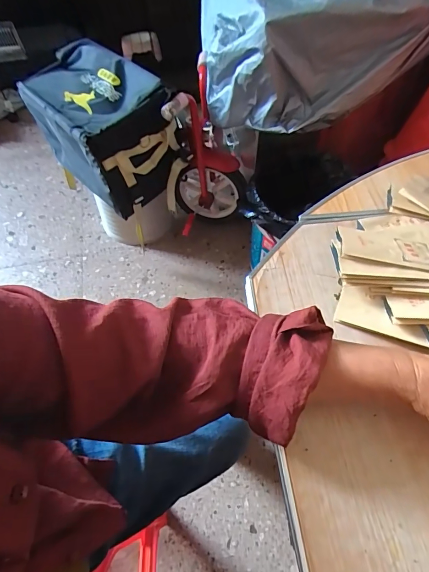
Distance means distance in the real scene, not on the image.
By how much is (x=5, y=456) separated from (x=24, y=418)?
2.5 cm

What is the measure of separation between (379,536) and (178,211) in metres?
1.270

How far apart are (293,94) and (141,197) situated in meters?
0.492

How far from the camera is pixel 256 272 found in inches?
14.68

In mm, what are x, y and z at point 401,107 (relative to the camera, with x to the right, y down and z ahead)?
(540, -516, 1030)

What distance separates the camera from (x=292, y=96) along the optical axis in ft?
2.952

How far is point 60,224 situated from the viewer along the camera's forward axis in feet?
4.567

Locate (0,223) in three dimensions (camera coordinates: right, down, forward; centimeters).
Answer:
(-86.2, -25.0, 144.0)

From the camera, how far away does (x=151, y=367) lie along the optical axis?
0.894ft

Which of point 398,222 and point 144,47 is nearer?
point 398,222

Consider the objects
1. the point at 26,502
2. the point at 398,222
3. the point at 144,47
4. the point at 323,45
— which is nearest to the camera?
the point at 26,502

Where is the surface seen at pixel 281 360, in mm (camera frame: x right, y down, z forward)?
(48, 54, 258)

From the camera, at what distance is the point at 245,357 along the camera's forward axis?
0.272 metres

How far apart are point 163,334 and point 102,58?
43.96 inches

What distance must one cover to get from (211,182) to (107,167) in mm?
439

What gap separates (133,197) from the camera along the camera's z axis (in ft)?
3.374

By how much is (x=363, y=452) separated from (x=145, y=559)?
68.0cm

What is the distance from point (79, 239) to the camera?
137.1 cm

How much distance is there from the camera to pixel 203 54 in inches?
41.31

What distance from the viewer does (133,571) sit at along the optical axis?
846mm

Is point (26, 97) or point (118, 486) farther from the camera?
point (26, 97)

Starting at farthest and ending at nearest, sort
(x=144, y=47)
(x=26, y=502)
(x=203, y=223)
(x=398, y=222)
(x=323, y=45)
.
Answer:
1. (x=144, y=47)
2. (x=203, y=223)
3. (x=323, y=45)
4. (x=398, y=222)
5. (x=26, y=502)

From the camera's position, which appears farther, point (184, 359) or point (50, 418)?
point (184, 359)
